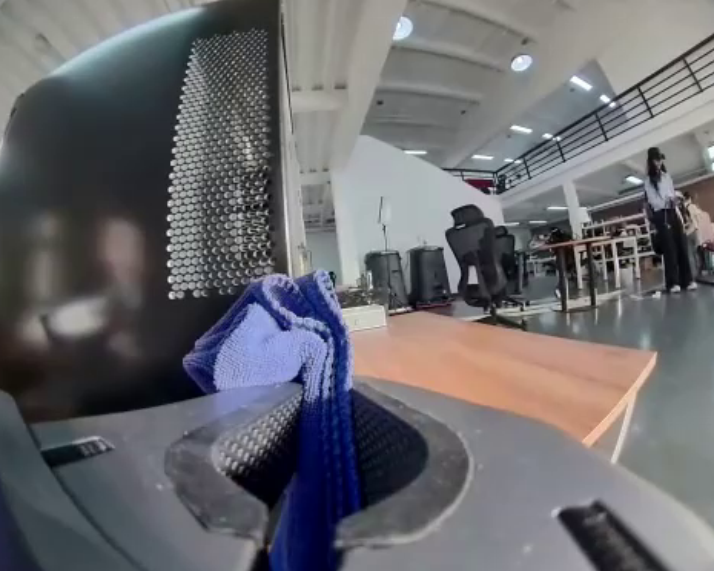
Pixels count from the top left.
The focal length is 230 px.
1. depth from camera for the point at (312, 392)
A: 0.2m
B: 0.1m
B
2. How far would I have to move to get from the point at (430, 269) to the point at (407, 203) in a straight line?
A: 0.6m
B: 1.3m
B
3. The point at (430, 269) — depth?
A: 3.9m
B: 7.8m
A
